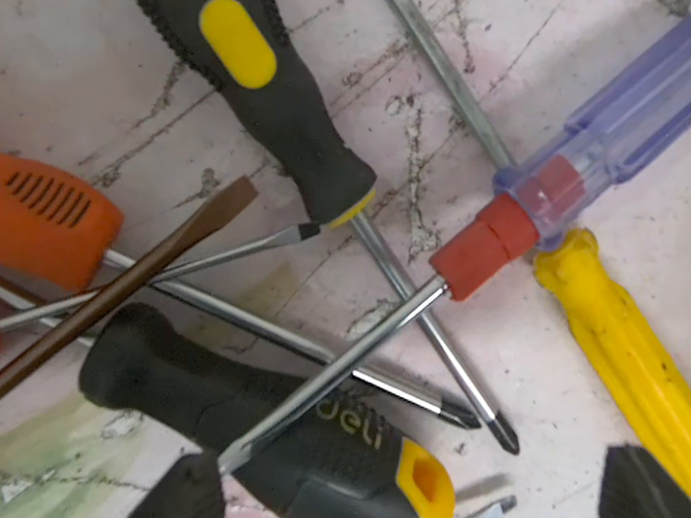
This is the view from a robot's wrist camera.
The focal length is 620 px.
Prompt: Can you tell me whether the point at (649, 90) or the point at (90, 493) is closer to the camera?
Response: point at (649, 90)

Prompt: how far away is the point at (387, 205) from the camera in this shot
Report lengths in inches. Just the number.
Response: 6.3

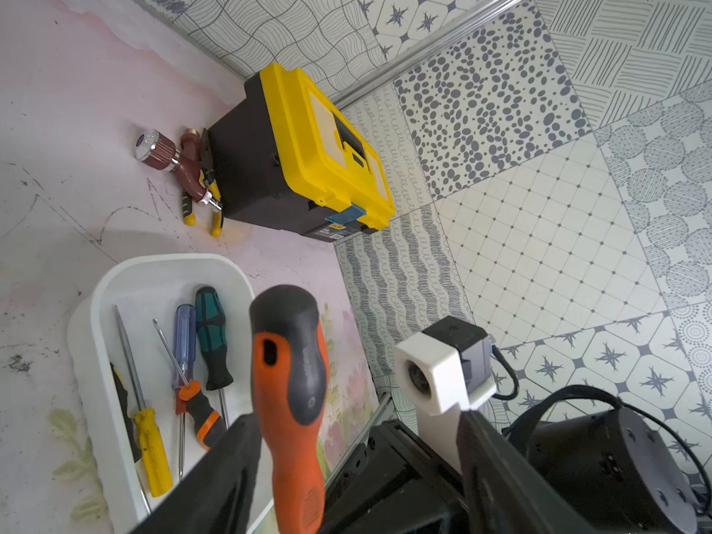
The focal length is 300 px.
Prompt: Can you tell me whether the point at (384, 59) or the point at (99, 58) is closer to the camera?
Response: point at (99, 58)

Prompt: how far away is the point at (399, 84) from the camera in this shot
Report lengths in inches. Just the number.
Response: 30.7

